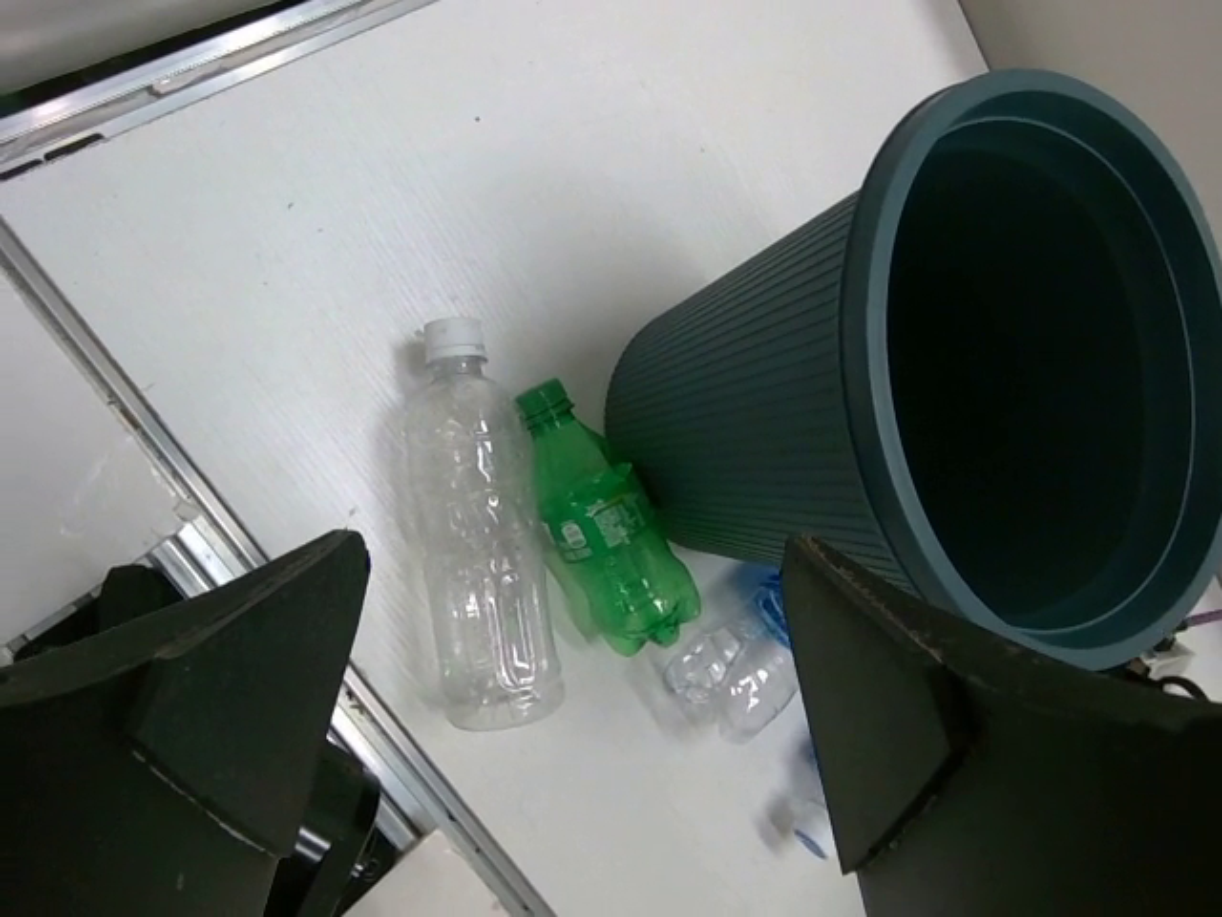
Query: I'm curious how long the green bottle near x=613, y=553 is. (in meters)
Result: It's about 0.157 m long.
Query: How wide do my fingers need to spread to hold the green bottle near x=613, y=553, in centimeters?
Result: Maybe 5.6 cm.
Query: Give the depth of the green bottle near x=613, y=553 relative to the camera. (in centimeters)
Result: Close to 40.2 cm.
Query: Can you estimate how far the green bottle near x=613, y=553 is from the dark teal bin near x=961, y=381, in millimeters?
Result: Best guess: 218 mm.
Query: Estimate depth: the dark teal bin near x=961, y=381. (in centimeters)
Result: It's roughly 41.9 cm from the lens.
